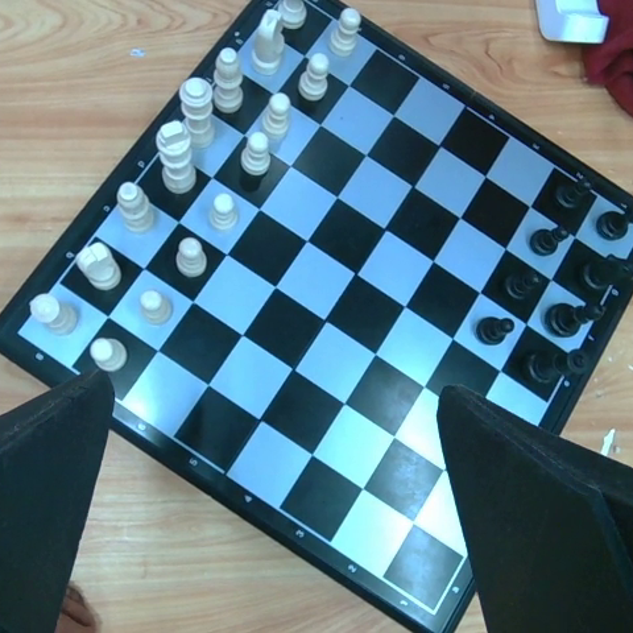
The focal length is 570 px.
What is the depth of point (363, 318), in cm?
30.8
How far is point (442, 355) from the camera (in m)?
0.31
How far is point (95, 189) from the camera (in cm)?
32.2
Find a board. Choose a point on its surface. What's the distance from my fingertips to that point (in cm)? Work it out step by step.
Where the fingertips would meet: pixel (272, 393), depth ≈ 14.9 cm
Board: pixel (339, 282), depth ≈ 31.0 cm
Ahead = object depth - fingertip depth = 31.0 - 14.9 = 16.1 cm
Right of the fingertips ≈ 3.6 cm
Down from the fingertips ≈ -4.0 cm
Total distance = √(ahead² + right² + down²) = √(16.1² + 3.6² + (-4.0)²) = 17.0 cm
